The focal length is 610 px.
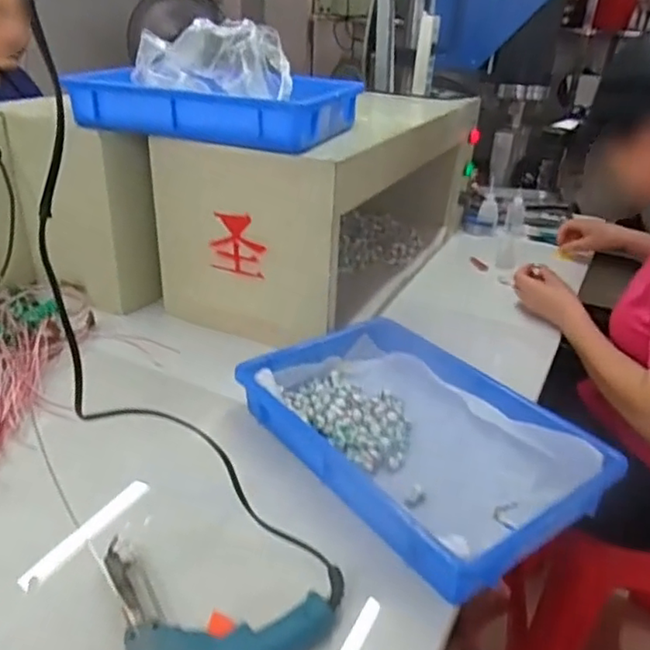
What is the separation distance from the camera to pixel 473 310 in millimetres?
1139

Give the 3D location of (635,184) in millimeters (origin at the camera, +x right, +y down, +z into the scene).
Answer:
(426, -193, 837)

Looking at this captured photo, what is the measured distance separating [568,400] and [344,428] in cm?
53.5

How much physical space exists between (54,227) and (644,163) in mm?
888

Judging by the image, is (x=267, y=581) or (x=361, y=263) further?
(x=361, y=263)

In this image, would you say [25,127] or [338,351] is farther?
[25,127]

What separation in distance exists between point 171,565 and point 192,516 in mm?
59

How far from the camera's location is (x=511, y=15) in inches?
58.05

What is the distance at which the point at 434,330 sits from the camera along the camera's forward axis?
3.795 feet

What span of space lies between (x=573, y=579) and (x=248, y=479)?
2.208ft

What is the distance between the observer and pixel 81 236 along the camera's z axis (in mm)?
1013

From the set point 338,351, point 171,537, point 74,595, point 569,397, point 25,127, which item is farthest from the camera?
point 569,397

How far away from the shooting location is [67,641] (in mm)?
462

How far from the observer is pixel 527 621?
1.14m

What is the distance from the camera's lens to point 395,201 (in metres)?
1.29

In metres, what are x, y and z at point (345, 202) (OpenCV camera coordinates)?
(0.026, -0.154, 0.765)

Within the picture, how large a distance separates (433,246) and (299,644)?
0.87m

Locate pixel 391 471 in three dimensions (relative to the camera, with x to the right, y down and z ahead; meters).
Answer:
(0.070, 0.155, 0.646)

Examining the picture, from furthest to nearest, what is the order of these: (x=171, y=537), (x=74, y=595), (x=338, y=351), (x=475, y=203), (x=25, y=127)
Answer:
1. (x=475, y=203)
2. (x=25, y=127)
3. (x=338, y=351)
4. (x=171, y=537)
5. (x=74, y=595)

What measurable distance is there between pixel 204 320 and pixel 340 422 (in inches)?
14.34

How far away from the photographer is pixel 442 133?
1035 mm

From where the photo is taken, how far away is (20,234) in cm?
94.9

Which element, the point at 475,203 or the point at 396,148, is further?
the point at 475,203
